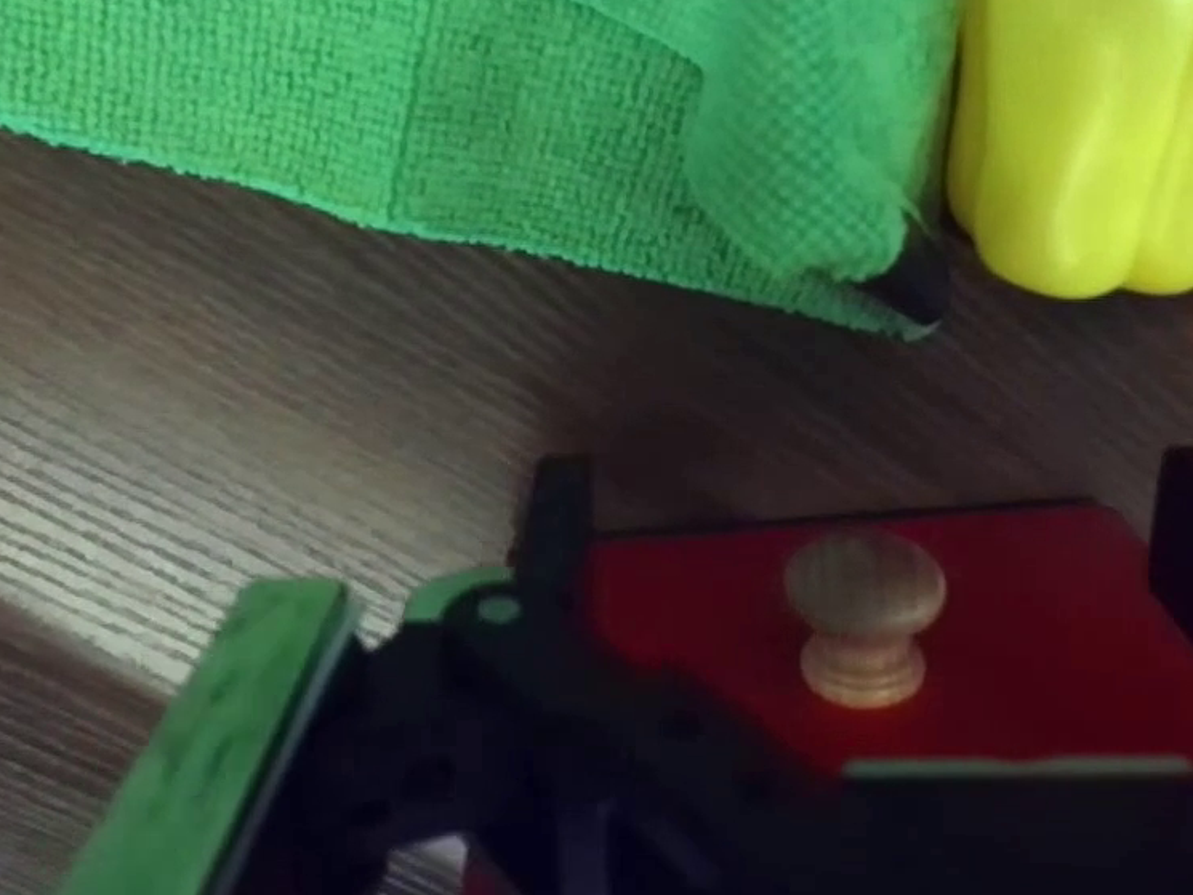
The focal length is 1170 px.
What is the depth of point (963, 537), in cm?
20.0
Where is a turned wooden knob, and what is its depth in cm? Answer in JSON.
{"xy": [860, 572], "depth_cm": 14.9}
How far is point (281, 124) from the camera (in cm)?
18.4
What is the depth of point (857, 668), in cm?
14.6
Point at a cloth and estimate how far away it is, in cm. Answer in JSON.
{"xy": [527, 24], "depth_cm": 17.9}
